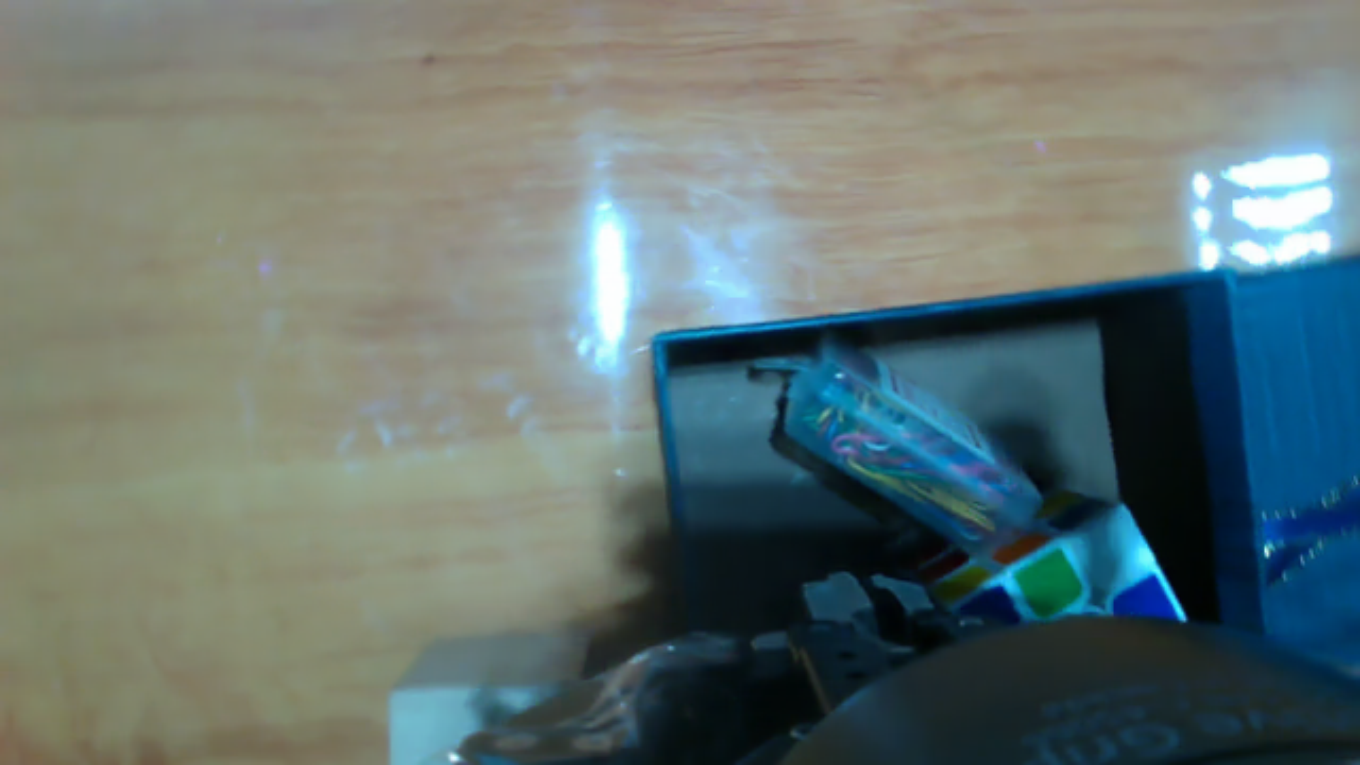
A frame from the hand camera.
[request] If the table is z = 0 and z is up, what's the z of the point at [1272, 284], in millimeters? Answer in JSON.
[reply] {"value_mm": 34}
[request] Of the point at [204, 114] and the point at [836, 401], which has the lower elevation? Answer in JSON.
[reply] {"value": "point at [204, 114]"}
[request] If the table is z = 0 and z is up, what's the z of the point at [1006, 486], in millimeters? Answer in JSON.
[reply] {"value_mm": 50}
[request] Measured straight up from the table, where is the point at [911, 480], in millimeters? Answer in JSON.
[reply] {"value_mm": 47}
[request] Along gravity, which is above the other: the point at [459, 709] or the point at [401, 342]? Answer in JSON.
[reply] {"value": "point at [459, 709]"}
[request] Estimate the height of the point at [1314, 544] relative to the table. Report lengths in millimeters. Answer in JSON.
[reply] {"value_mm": 34}
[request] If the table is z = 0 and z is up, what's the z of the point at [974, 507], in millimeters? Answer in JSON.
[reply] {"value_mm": 49}
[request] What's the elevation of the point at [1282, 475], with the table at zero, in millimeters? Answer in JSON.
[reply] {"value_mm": 33}
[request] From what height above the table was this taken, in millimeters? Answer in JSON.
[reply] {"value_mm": 306}
